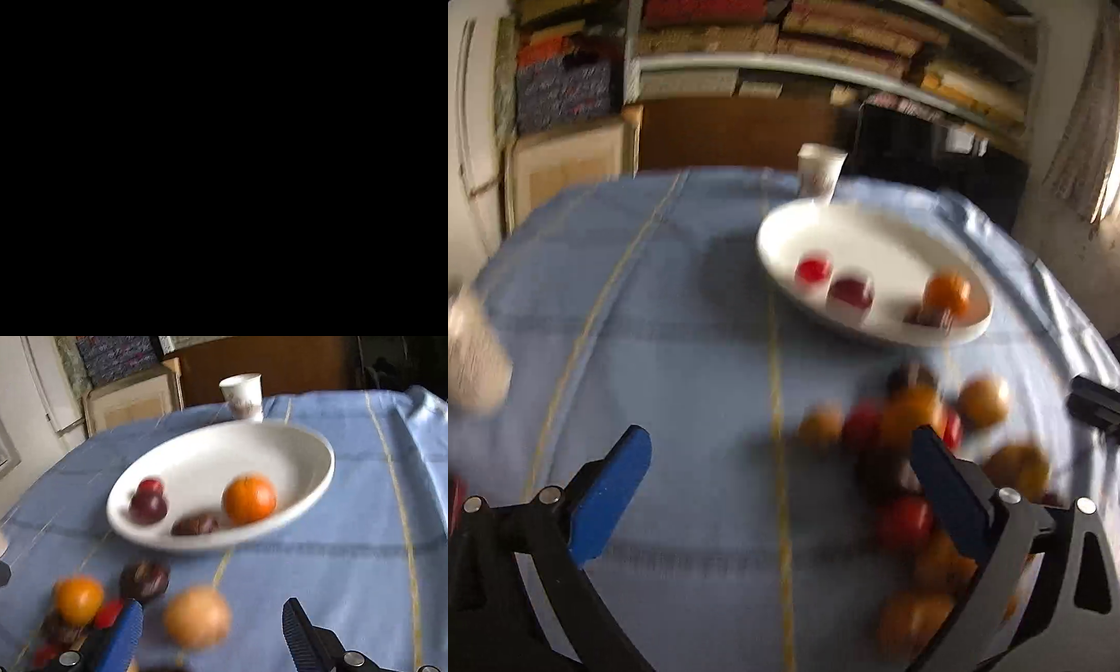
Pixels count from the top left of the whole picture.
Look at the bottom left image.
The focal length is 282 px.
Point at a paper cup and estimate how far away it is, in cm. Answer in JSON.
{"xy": [242, 397], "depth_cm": 44.0}
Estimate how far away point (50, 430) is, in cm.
134.2
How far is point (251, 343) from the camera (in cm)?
105.9
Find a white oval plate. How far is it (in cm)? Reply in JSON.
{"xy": [303, 449], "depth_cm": 31.7}
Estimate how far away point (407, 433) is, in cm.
31.1
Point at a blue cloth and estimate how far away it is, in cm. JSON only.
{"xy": [417, 564], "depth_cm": 17.9}
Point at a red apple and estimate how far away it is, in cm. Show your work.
Location: (149, 504)
Endpoints: (129, 508), (167, 508)
Span in the image = 167 - 129 = 38 px
Physical span: about 3.9 cm
Distance from the camera = focal length * physical span / span in the image = 282 * 3.9 / 38 = 28.9 cm
